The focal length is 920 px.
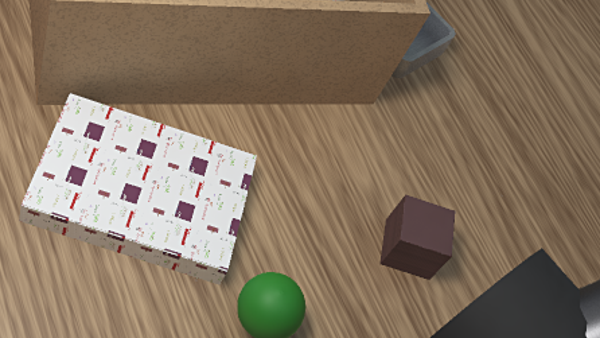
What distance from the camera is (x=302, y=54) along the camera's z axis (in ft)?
3.287

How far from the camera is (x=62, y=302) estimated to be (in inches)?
34.39

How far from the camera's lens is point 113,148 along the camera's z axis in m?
0.940

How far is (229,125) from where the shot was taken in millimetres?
1040

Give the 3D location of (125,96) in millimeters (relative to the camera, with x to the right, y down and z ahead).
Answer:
(-191, -80, 999)

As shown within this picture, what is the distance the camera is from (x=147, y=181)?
93.2 cm

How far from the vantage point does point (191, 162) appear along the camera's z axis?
37.81 inches

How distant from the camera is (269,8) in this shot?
3.022 ft

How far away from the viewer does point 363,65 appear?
1046 millimetres

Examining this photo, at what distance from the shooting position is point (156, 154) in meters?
0.952
